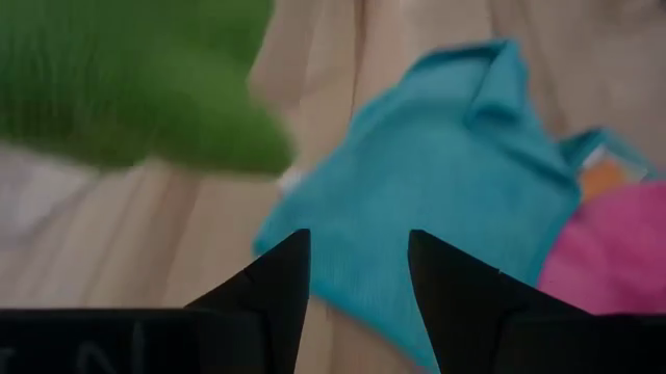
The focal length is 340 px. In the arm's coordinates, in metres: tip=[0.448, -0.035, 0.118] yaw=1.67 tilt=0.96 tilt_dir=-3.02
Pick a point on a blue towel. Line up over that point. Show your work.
Blue towel: pixel (447, 197)
Spot straight below the gripper: (358, 331)
Offset right in the image ≈ 0.062 m
Offset up in the image ≈ 0.079 m
Image right, in the arm's axes = (cos(yaw), sin(yaw)) = (cos(1.67), sin(1.67)) = (-0.099, 0.995)
Image up, in the arm's axes = (-sin(yaw), cos(yaw)) = (-0.995, -0.099)
Move = offset right · image right + offset up · image up = 0.062 · (-0.099, 0.995) + 0.079 · (-0.995, -0.099) = (-0.085, 0.054) m
Goal = tip + move = (0.448, -0.035) + (-0.085, 0.054) = (0.363, 0.019) m
Length of the move = √((-0.085)² + 0.054²) = 0.101 m
Already lined up (within 0.02 m)? 0.101 ≥ 0.02, so no
